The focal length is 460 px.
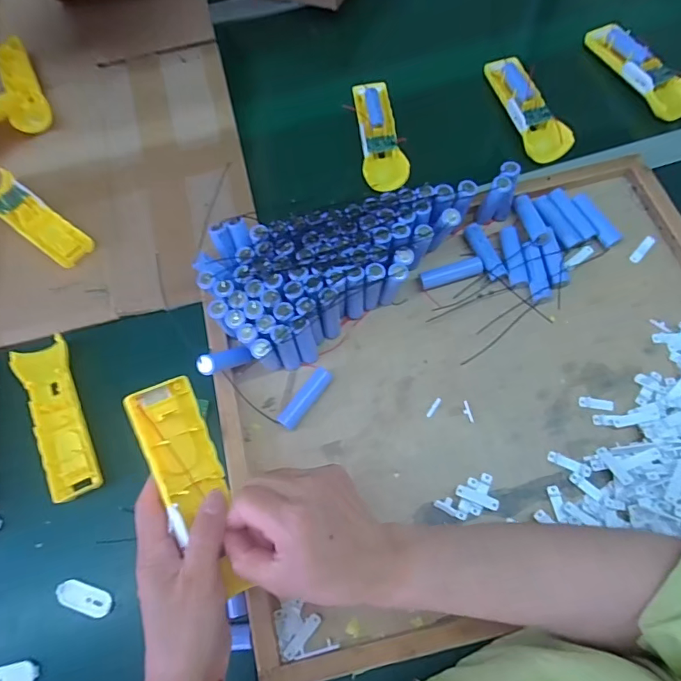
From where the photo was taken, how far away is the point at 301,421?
0.44m

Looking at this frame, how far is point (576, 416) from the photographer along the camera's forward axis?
0.42m

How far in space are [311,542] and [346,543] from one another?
0.02 metres

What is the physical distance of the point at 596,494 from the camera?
395 millimetres

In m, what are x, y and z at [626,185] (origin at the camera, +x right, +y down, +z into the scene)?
(0.313, -0.170, 0.508)

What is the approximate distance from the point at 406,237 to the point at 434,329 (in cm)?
9.6

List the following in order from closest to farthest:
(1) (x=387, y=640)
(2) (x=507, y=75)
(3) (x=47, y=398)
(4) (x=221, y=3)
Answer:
(1) (x=387, y=640)
(3) (x=47, y=398)
(2) (x=507, y=75)
(4) (x=221, y=3)

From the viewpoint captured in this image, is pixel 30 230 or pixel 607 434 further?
pixel 30 230

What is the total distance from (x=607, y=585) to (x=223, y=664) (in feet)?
0.77

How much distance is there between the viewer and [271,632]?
36.9 cm

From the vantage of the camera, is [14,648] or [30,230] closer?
[14,648]

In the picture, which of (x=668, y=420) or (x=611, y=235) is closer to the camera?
(x=668, y=420)

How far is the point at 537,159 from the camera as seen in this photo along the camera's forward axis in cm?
53.1

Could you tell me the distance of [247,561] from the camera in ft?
0.92

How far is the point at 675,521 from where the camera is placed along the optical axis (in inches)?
14.82

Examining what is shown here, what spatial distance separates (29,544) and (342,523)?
323 millimetres

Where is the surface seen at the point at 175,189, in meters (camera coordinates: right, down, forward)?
(-0.192, -0.176, 0.540)

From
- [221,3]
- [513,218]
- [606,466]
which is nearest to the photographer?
[606,466]

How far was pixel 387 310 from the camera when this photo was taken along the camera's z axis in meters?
0.48

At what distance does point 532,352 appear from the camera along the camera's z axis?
17.74 inches

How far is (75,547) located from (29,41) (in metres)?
0.70

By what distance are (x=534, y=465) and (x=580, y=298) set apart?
173 millimetres

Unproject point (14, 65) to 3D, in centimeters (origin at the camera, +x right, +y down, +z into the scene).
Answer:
(-43.1, -36.4, 61.3)
